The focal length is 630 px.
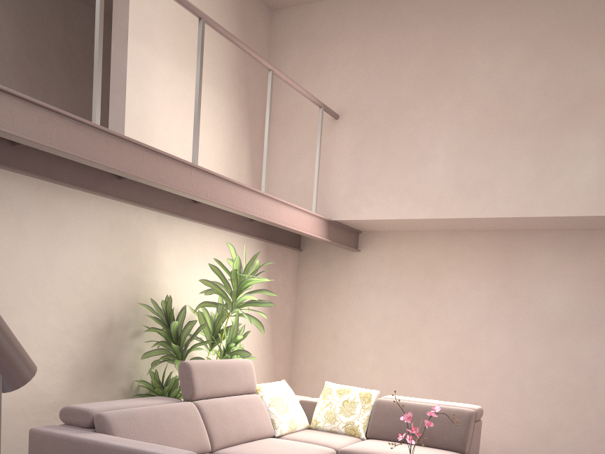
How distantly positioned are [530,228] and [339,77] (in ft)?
7.41

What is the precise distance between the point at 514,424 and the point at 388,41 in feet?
12.1

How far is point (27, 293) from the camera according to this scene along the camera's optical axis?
4.06 metres

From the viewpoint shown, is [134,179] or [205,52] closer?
[134,179]

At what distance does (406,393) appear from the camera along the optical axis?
6302 mm

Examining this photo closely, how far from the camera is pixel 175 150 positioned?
5.56 m

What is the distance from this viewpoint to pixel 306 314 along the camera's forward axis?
23.0 feet

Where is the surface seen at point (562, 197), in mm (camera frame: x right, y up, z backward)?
(2084, 216, -5313)

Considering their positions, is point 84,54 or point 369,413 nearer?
point 369,413

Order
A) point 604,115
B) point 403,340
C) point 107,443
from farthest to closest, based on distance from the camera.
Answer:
point 403,340 > point 604,115 > point 107,443

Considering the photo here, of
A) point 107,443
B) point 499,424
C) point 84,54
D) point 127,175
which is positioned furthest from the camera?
point 84,54

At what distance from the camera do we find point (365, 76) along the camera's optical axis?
250 inches

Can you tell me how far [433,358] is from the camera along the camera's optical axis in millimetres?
6244

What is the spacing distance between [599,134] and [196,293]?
3472 mm

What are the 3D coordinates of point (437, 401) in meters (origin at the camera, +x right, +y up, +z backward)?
(1.06, -1.34, -4.81)

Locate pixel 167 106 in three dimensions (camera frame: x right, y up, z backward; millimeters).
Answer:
(-1084, 926, -5490)

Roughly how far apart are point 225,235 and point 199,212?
43 centimetres

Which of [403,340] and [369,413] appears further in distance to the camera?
[403,340]

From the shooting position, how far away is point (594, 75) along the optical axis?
538cm

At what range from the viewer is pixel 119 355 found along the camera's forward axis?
4703 mm

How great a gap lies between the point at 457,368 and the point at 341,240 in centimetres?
171

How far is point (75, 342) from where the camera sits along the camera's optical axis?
435 cm

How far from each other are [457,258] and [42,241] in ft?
12.6
